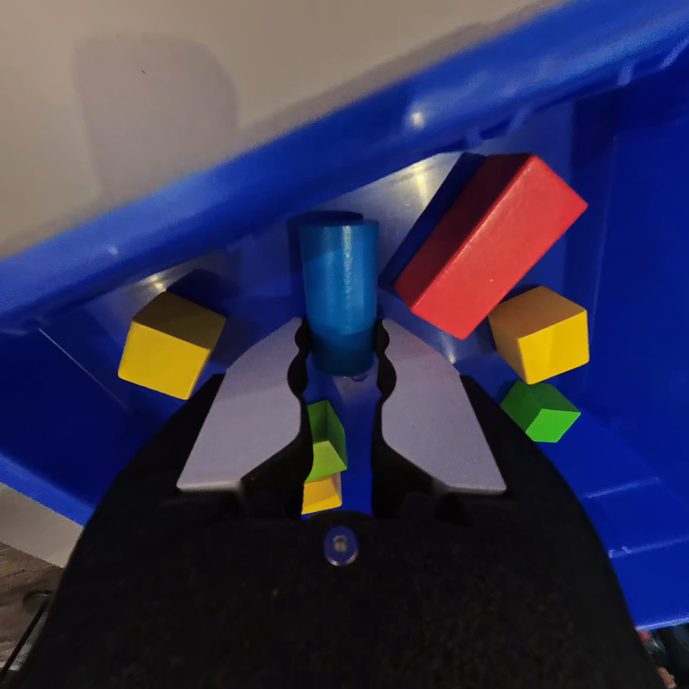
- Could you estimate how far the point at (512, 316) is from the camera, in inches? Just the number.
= 5.4
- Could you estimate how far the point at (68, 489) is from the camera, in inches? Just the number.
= 5.1
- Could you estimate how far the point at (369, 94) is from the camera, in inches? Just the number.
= 4.0
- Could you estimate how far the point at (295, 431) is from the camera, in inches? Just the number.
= 2.9
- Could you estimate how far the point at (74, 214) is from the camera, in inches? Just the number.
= 4.5
